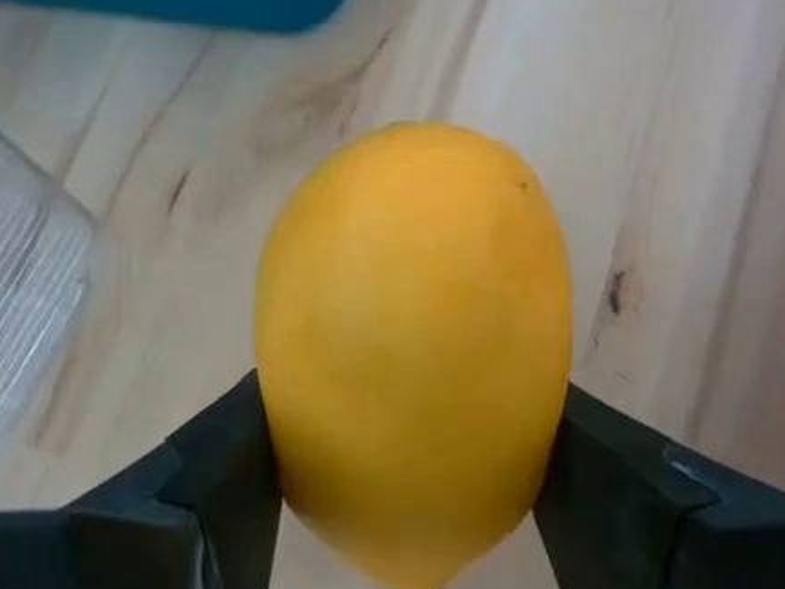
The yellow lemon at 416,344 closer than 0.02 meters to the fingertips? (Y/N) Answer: N
